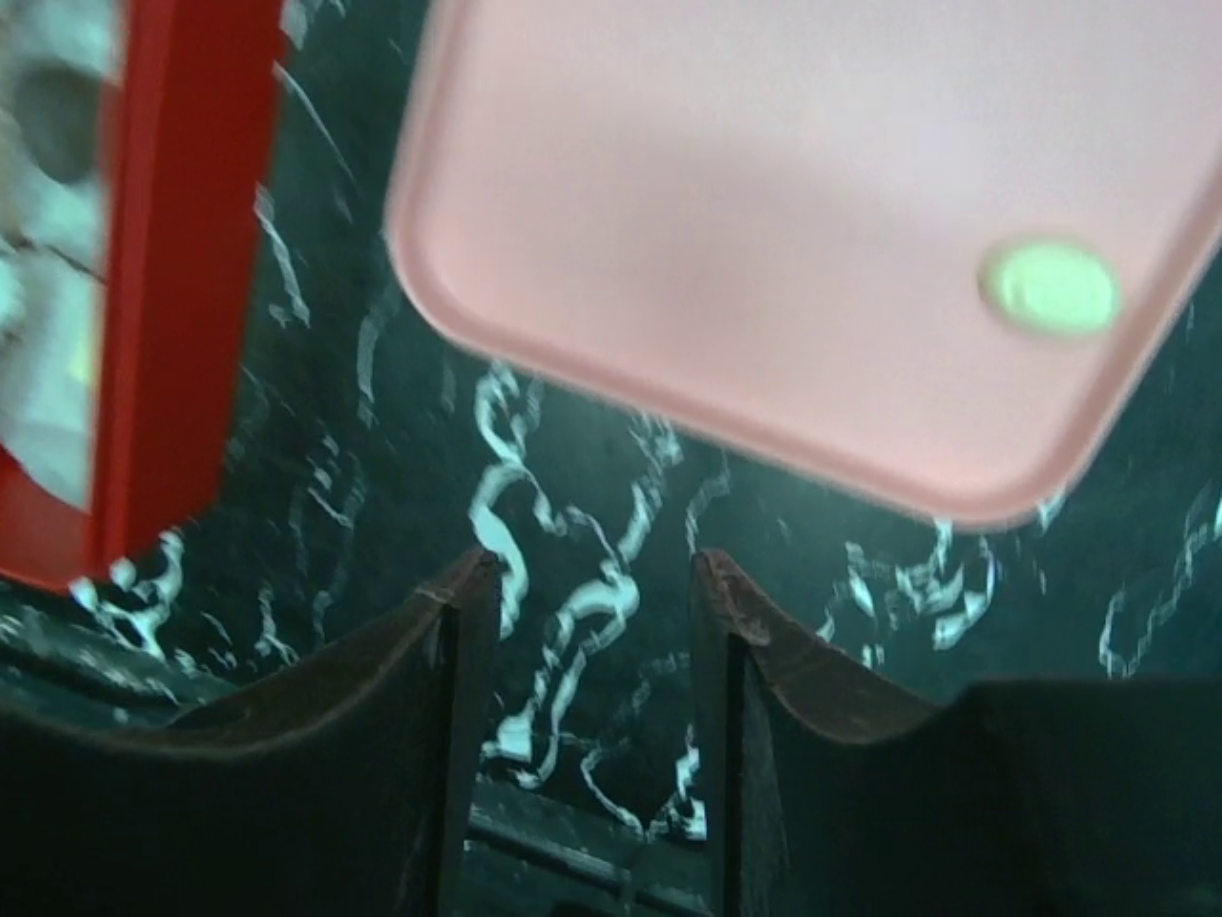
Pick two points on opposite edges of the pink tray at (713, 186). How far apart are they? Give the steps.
Physical size ≈ 23.5 cm
Edge pixels: (396, 261), (1205, 261)
Apparent size = 1205 − 396 = 809 px
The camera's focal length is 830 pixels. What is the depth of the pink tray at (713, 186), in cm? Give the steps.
Depth = focal length × physical size / apparent size = 830 × 23.5 / 809 = 24.1 cm
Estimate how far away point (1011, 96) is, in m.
0.226
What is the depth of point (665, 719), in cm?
31.3
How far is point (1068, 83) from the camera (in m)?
0.223
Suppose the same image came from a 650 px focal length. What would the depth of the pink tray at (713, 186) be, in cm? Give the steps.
Depth = focal length × physical size / apparent size = 650 × 23.5 / 809 = 18.9 cm
